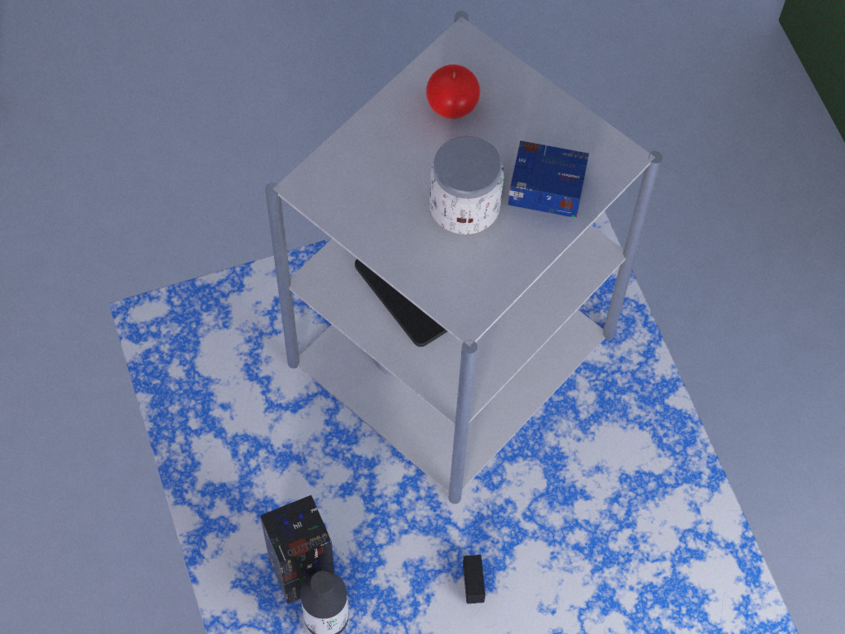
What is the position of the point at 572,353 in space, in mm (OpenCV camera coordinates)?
(224, 55, 2488)

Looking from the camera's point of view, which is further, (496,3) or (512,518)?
(496,3)

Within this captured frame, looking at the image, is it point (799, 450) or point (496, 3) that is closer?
point (799, 450)

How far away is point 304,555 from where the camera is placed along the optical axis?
216.9 cm

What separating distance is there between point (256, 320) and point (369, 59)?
1127 mm

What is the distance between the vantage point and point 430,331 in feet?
7.27

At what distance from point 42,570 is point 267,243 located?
77.1 cm

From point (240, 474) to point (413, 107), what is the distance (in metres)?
0.63

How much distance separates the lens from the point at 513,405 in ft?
8.03

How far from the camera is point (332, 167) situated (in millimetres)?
2048

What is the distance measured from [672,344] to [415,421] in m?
0.91

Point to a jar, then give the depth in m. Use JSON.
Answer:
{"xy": [466, 185], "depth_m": 1.927}

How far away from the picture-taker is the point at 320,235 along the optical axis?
3.29 meters

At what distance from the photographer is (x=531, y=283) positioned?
1980mm

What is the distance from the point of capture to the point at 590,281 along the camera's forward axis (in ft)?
7.43

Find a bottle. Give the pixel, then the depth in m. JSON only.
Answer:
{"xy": [324, 603], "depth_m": 2.183}

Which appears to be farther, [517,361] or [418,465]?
[418,465]

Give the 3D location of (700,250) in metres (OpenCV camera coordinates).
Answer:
(0.550, -0.132, 3.291)

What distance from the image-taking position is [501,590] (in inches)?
91.58
